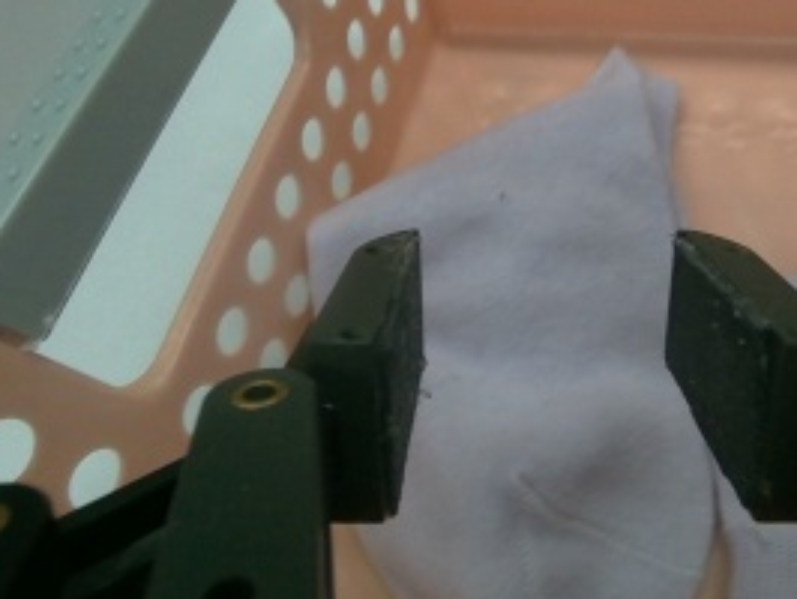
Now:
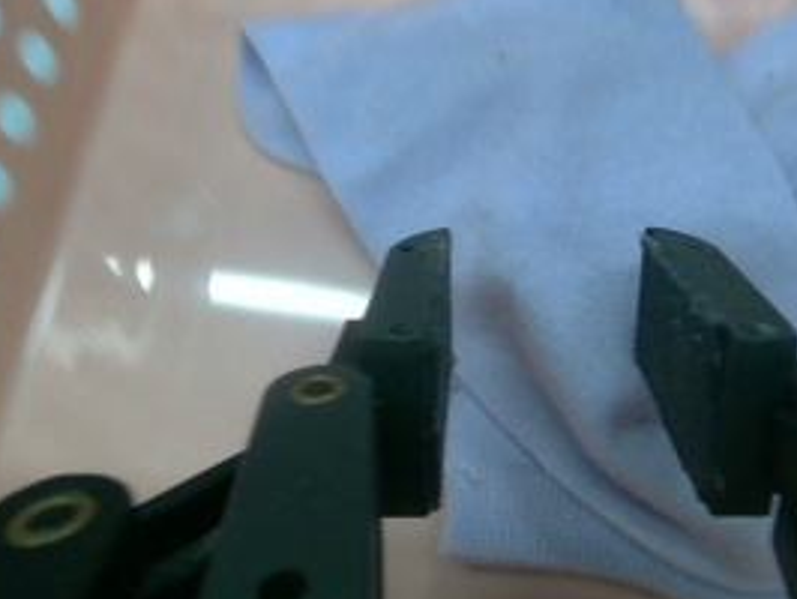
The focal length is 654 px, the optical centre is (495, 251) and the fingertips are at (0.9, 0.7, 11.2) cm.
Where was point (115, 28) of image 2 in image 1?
[406, 108]
